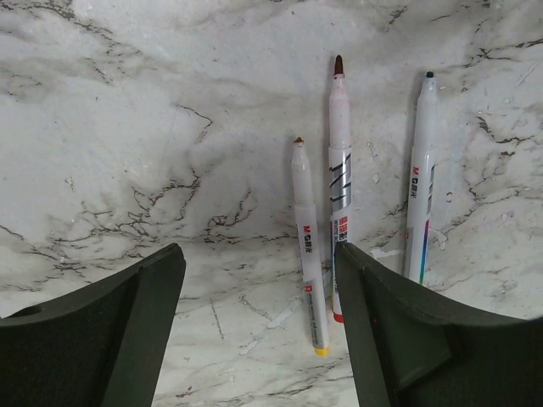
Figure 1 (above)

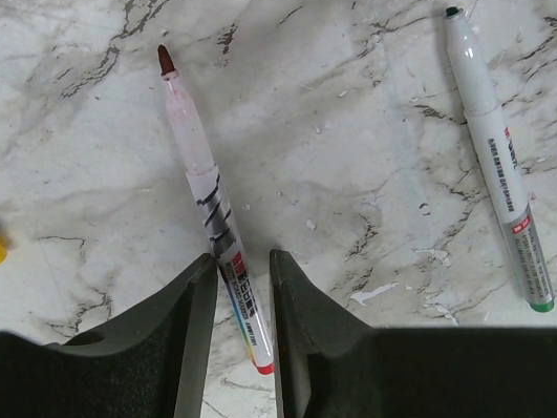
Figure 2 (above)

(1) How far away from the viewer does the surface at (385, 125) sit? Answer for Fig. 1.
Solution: 5.7 inches.
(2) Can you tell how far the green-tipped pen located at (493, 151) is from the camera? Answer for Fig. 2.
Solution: 4.9 inches.
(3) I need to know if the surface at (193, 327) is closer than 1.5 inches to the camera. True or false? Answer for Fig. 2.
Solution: False.
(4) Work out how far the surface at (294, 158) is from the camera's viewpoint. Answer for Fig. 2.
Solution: 5.1 inches.
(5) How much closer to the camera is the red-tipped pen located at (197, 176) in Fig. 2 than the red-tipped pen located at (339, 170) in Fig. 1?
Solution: 0.8 inches.
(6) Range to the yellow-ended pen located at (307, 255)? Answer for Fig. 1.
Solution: 6.5 inches.
